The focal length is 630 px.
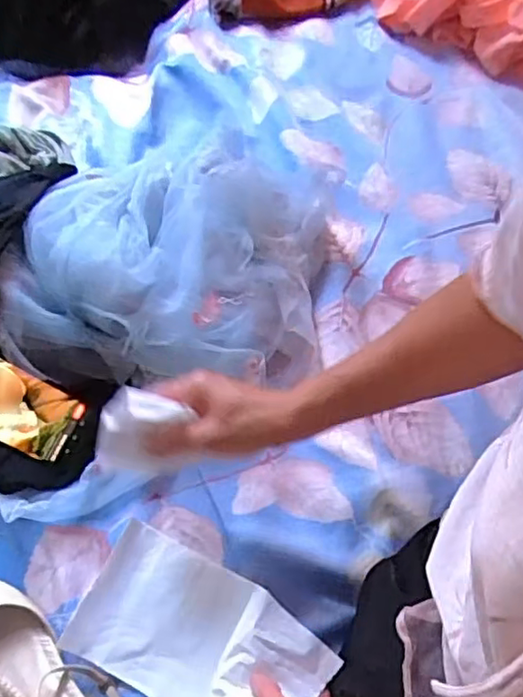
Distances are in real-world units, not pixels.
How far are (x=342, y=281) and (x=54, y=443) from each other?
1.182 ft

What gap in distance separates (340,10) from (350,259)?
0.402m

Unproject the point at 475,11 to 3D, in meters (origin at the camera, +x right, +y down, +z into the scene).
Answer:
(0.270, -0.424, 0.849)

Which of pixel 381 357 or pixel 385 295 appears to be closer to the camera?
pixel 381 357

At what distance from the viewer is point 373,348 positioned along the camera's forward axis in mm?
496

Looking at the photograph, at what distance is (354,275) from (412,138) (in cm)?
20.3

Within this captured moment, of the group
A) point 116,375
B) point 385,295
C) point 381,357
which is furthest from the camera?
point 385,295

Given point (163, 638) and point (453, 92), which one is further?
point (453, 92)

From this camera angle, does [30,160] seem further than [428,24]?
No

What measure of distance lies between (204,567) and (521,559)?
15.47 inches

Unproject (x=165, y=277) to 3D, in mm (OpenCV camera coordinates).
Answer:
(-93, -67, 613)

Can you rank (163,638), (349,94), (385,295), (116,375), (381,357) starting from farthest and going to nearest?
(349,94)
(385,295)
(116,375)
(163,638)
(381,357)

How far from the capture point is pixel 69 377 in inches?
24.67

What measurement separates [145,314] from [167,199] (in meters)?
0.135

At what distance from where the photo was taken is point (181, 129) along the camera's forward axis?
0.818 metres

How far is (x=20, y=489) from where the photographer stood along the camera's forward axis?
603mm

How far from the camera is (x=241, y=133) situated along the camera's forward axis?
786 mm

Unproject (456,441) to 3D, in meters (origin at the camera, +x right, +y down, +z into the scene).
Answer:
(0.198, 0.096, 0.644)

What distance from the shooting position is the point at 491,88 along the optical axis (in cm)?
84.7

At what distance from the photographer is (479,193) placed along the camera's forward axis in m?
0.778

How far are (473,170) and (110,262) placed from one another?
18.24 inches

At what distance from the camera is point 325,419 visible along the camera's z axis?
511 mm

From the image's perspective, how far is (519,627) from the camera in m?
0.255
